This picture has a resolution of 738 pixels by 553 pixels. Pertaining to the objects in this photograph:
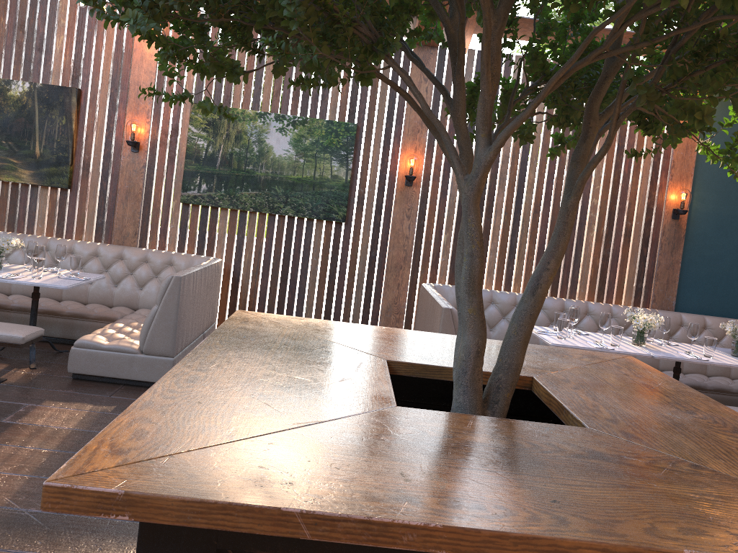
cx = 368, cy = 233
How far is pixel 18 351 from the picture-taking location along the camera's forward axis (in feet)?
17.2

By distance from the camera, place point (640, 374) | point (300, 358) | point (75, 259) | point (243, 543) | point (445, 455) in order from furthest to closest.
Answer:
point (75, 259), point (640, 374), point (300, 358), point (445, 455), point (243, 543)

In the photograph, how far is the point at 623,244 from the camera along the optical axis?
6.51m

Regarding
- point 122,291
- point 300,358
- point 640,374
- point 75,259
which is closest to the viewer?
point 300,358

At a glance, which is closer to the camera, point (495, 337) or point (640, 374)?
point (640, 374)

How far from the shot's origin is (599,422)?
1768 mm

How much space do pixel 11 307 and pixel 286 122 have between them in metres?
3.00

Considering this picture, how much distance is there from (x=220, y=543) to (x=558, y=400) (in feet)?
3.77

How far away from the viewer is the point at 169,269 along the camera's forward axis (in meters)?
6.16

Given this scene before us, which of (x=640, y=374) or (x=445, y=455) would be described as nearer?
(x=445, y=455)

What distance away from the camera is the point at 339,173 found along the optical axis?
6340 mm

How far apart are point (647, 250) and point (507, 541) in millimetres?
6064

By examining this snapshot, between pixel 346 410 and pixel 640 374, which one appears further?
pixel 640 374

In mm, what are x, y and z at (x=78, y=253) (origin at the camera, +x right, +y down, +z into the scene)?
(-2798, 195, 6135)

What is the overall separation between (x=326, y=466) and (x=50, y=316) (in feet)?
16.9

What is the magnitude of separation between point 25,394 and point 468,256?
3674 mm

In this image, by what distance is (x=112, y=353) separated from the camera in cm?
467

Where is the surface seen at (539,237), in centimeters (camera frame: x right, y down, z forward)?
(173, 4, 649)

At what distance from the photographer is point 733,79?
60.5 inches

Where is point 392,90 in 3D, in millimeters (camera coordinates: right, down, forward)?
(235, -1435, 6388)

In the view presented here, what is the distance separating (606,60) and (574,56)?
509 millimetres

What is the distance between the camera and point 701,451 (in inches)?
63.7

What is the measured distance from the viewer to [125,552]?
2.59 m
